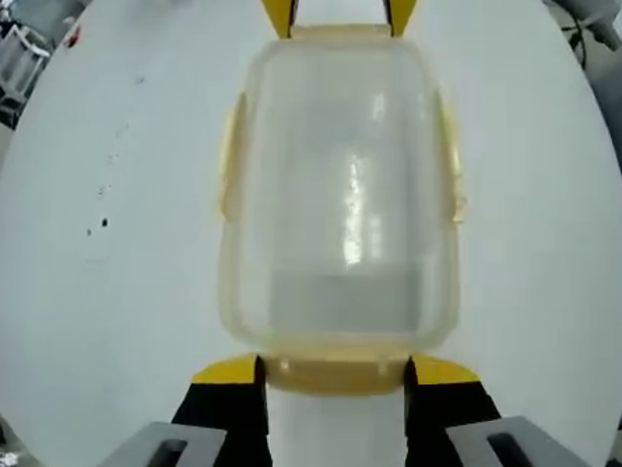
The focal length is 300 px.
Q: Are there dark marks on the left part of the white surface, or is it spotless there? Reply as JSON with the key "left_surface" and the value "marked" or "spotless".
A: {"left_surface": "marked"}
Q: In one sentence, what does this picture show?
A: It shows a close-up view from a gripper of a clear plastic food-storage-style box over a white tabletop.
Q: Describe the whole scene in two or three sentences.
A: A translucent rectangular plastic container with yellowish clips sits in the middle of the view, above a white surface. Black gripper fingers with yellow tips are next to its near end, and more yellow tips show at the top edge. The white surface has a few small dark marks, and some clutter is visible beyond its edges.
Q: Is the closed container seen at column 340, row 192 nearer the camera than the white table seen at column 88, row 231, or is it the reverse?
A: The closed container.
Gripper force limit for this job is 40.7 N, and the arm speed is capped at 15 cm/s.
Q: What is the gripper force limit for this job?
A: 40.7 N
